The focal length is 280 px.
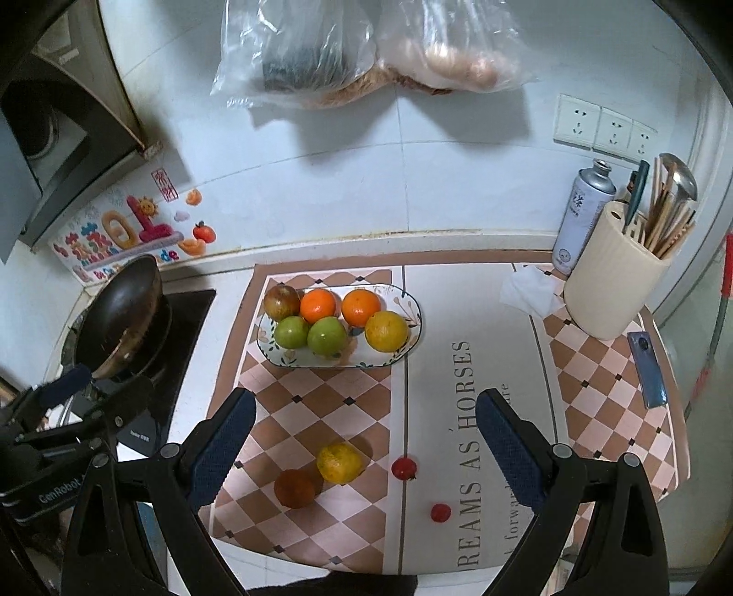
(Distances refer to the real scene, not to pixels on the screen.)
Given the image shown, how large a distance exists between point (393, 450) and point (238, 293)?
44.8 centimetres

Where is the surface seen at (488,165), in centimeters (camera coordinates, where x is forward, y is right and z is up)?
(39.8, 20.8, 24.7)

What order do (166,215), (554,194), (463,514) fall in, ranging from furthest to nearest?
(166,215) > (554,194) > (463,514)

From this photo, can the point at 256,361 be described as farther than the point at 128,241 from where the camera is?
No

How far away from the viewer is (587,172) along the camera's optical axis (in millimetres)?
325

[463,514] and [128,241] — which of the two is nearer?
[463,514]

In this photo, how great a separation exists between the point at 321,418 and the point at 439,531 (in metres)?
0.23

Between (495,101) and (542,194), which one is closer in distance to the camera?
(495,101)

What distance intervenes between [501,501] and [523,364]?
0.21 m

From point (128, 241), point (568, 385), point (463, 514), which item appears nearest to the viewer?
point (463, 514)

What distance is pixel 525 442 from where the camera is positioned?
7.1cm

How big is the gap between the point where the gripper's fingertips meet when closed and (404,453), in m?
0.27

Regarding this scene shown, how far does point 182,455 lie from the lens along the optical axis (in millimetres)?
64

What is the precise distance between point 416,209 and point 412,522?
1.653ft

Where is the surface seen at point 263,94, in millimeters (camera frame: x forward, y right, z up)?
(227, -110, 237)

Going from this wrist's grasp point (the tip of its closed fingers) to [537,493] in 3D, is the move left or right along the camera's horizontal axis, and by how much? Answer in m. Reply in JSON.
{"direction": "right", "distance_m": 0.048}

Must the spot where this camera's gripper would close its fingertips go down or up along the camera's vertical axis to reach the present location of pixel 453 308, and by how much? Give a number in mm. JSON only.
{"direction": "up", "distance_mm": 42}

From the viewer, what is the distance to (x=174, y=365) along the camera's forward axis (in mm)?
482

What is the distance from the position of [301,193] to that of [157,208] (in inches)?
13.81

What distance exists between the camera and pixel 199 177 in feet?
1.41

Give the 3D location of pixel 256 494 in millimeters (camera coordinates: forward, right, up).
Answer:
(330, -158, -267)

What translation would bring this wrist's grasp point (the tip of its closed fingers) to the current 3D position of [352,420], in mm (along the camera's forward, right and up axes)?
(256, -17, -119)

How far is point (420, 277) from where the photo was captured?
20.58 inches

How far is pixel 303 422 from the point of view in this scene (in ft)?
1.29

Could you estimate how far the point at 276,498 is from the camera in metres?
0.33

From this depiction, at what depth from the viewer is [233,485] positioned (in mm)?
339

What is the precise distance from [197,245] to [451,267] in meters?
0.58
